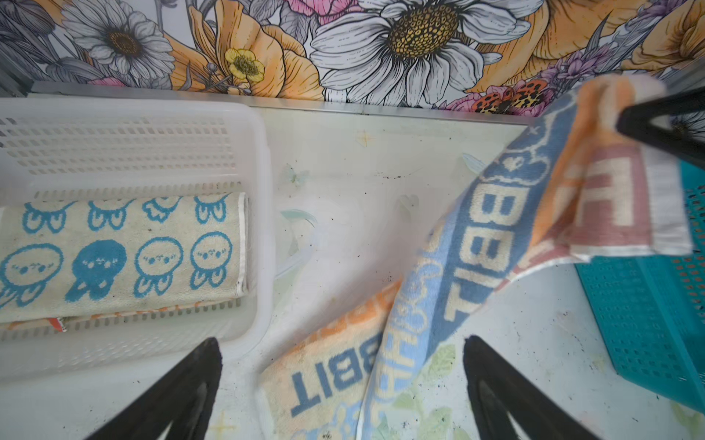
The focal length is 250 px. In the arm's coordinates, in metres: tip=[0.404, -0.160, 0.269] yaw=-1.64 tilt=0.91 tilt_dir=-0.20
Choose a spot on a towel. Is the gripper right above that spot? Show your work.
Towel: at (96, 257)
Spot straight below the gripper: (310, 342)
Gap right in the image ≈ -0.243 m
Gap up in the image ≈ 0.082 m
Image right, in the arm's axes = (cos(yaw), sin(yaw)) = (cos(-1.64), sin(-1.64)) = (-0.069, -0.998)
Image up, in the arm's axes = (-sin(yaw), cos(yaw)) = (0.998, -0.069)
Move = gap right · image right + gap up · image up = -0.243 · (-0.069, -0.998) + 0.082 · (0.998, -0.069) = (0.099, 0.237) m
New position = tip + move = (0.404, -0.160) + (0.099, 0.237) = (0.503, 0.077) m
Length of the move = √(0.099² + 0.237²) = 0.257 m
Lined up (within 0.02 m)? 0.257 ≥ 0.02, so no
